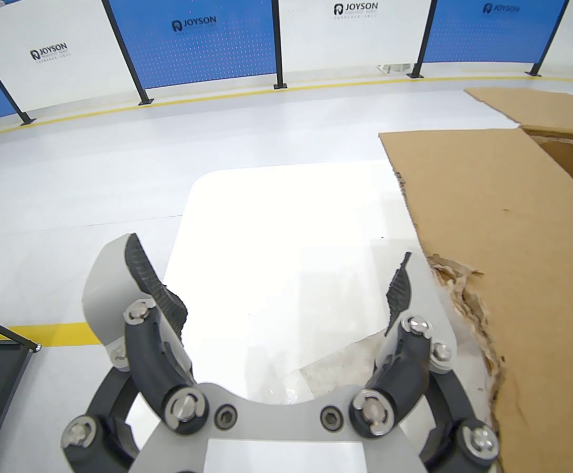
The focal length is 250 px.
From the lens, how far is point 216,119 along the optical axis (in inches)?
86.61

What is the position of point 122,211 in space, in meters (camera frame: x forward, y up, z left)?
(1.475, 0.155, 1.000)

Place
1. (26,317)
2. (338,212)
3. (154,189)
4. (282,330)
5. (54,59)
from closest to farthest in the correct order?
1. (282,330)
2. (338,212)
3. (26,317)
4. (154,189)
5. (54,59)

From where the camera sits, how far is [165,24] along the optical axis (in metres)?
2.134

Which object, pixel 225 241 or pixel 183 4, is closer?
pixel 225 241

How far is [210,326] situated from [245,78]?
2892 mm

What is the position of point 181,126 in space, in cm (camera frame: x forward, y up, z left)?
(214.9, 95.5, 91.5)

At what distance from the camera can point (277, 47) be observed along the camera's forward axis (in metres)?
2.376

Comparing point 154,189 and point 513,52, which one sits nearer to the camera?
point 154,189

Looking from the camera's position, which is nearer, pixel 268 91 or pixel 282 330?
pixel 282 330

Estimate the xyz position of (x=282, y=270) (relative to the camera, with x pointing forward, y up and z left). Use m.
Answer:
(0.321, -0.044, 0.006)

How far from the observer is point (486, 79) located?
2.605m

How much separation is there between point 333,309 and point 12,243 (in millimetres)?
1985

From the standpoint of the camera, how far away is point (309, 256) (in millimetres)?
334

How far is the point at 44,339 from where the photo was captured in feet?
3.225

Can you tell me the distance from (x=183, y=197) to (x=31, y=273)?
89.5 centimetres

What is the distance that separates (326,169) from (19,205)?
86.77 inches

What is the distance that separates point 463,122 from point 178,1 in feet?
8.493

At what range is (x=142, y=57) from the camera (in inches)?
90.62

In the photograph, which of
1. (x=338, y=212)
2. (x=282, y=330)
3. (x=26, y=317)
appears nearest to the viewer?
(x=282, y=330)

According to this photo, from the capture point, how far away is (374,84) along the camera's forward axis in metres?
2.583

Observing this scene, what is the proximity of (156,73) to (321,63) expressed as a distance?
1653 mm

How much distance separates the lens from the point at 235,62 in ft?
7.975
